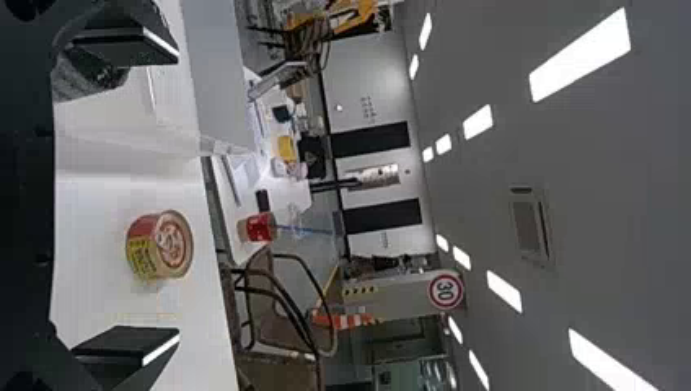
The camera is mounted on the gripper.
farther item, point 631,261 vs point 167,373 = Point 631,261
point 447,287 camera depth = 4.62 m
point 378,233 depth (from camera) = 9.09 m
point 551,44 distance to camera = 3.01 m
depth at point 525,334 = 4.53 m
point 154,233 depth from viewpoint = 0.36 m
